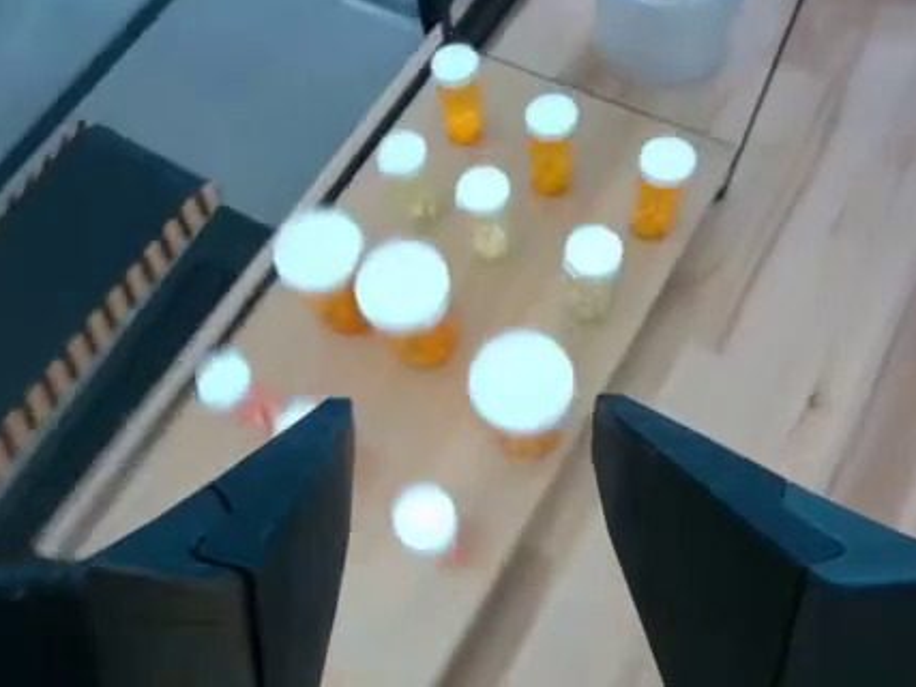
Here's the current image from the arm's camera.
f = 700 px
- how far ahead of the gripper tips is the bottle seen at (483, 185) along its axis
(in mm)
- Still 247mm.
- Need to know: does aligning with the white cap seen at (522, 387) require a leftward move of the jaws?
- no
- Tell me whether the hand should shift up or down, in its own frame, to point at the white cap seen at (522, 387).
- Shift down.
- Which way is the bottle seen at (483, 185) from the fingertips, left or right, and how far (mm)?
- For the bottle seen at (483, 185): 26mm right.
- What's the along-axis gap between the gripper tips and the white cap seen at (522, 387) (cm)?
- 17.2cm from the fingertips.
